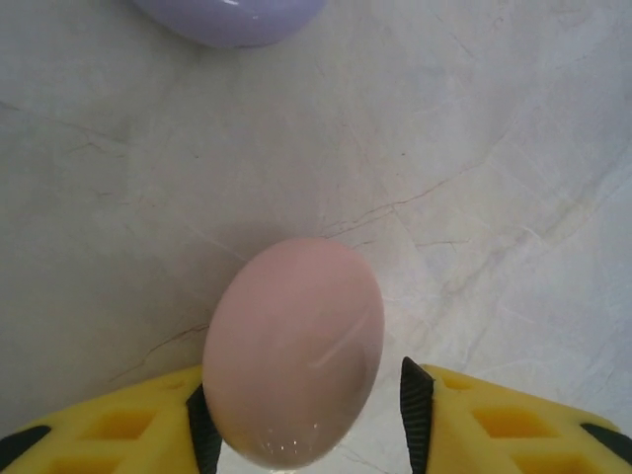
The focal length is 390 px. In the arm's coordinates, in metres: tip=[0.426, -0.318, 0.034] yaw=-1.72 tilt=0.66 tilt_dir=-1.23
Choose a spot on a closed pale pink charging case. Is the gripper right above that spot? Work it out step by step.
Closed pale pink charging case: pixel (294, 351)
Going straight down, the gripper lands at: (313, 385)
Offset right in the picture ~ -0.014 m
Offset up in the picture ~ 0.018 m
Picture right, in the arm's axes = (cos(yaw), sin(yaw)) = (cos(-1.72), sin(-1.72)) = (-0.149, -0.989)
Picture up, in the arm's axes = (-sin(yaw), cos(yaw)) = (0.989, -0.149)
Move = offset right * picture right + offset up * picture up = -0.014 * (-0.149, -0.989) + 0.018 * (0.989, -0.149) = (0.020, 0.011) m
Goal = tip + move = (0.426, -0.318) + (0.020, 0.011) = (0.446, -0.307) m
Distance to move = sqrt(0.020**2 + 0.011**2) = 0.023 m
Lined up (within 0.02 m)? 0.023 >= 0.02, so no
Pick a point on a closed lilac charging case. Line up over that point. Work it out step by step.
Closed lilac charging case: pixel (232, 20)
Going straight down, the gripper lands at: (313, 385)
Offset right in the picture ~ -0.019 m
Offset up in the picture ~ 0.076 m
Picture right, in the arm's axes = (cos(yaw), sin(yaw)) = (cos(-1.72), sin(-1.72)) = (-0.149, -0.989)
Picture up, in the arm's axes = (-sin(yaw), cos(yaw)) = (0.989, -0.149)
Move = offset right * picture right + offset up * picture up = -0.019 * (-0.149, -0.989) + 0.076 * (0.989, -0.149) = (0.078, 0.007) m
Goal = tip + move = (0.426, -0.318) + (0.078, 0.007) = (0.504, -0.311) m
Distance to move = sqrt(0.078**2 + 0.007**2) = 0.078 m
Lined up to begin with (within 0.02 m)? 0.078 >= 0.02, so no
